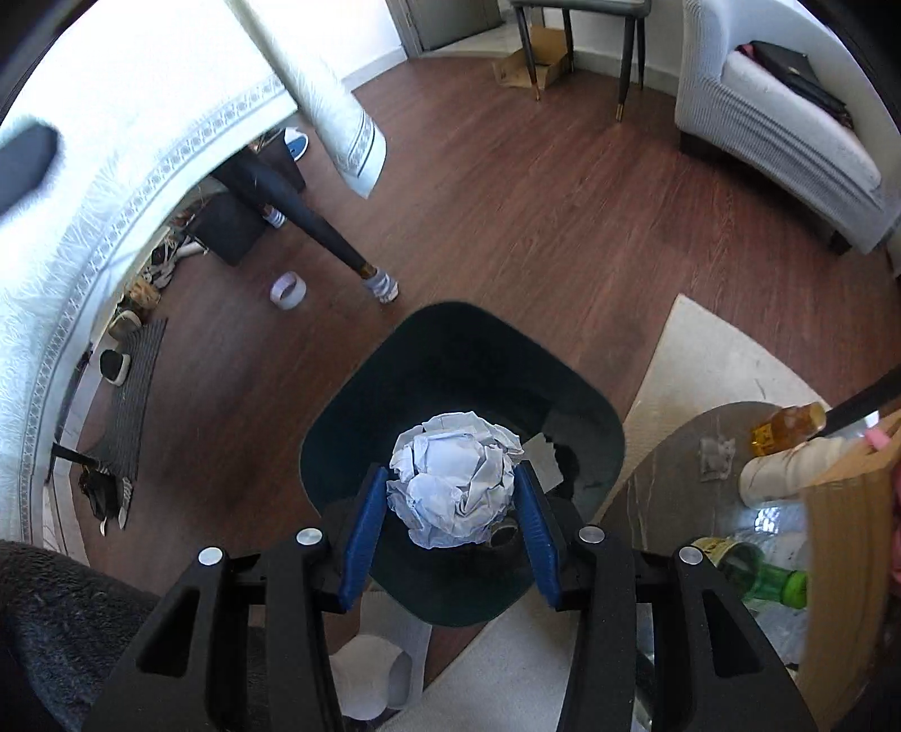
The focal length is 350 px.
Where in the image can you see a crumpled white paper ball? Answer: (x=456, y=487)
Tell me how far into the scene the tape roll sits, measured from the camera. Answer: That's 28.2 in.
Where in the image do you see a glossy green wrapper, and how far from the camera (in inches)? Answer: There isn't a glossy green wrapper in this view.
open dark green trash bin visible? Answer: yes
